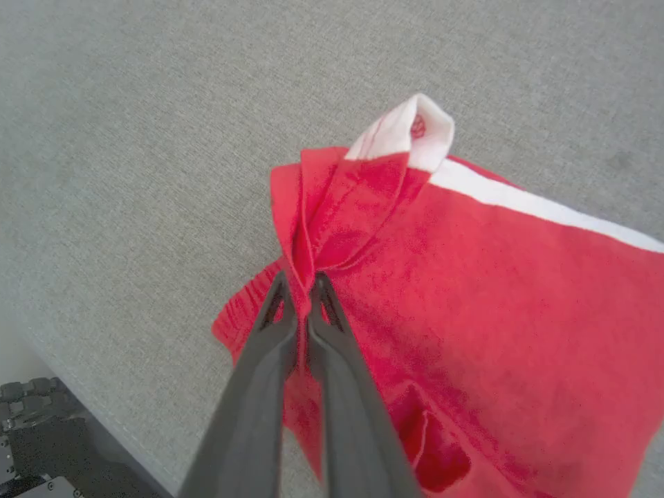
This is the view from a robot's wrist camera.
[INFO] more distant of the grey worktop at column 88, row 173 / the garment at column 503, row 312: grey worktop
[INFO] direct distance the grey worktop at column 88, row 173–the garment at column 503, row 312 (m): 0.233
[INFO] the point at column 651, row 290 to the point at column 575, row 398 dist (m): 0.058
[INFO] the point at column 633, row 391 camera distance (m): 0.150
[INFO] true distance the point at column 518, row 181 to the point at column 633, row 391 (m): 0.101
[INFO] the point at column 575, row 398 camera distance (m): 0.149
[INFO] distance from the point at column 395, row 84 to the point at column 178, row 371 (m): 0.194
